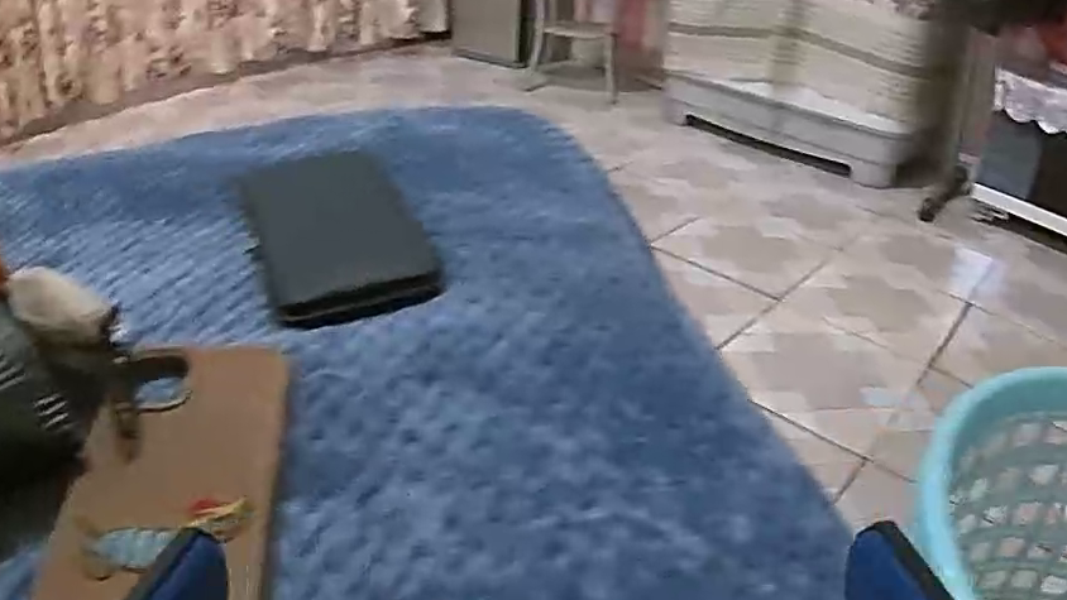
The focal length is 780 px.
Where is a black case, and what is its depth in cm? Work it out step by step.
Pixel: (343, 246)
Opposite edges: (259, 258), (411, 215)
Span in the image = √((411 − 259)² + (258 − 215)²) = 158 px
Actual span ≈ 7.8 cm
Depth = focal length × actual span / span in the image = 780 × 7.8 / 158 = 38.5 cm
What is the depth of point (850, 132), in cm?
188.7
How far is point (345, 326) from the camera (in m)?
0.328
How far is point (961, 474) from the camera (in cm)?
28.6
